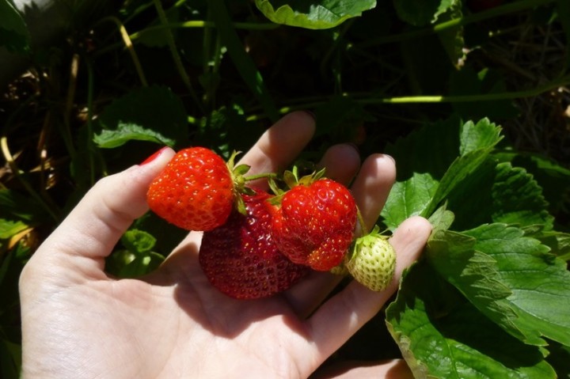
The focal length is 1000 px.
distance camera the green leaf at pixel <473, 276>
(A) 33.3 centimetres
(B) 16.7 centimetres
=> A
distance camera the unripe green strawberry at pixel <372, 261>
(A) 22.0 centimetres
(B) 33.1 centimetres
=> B
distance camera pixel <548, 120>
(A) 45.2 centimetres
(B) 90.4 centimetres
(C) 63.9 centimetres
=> A
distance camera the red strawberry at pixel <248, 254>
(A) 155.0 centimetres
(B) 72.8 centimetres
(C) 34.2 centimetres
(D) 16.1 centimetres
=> C
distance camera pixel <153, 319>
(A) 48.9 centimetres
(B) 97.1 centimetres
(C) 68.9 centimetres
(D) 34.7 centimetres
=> D
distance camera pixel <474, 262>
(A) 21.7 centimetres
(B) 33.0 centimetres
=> B
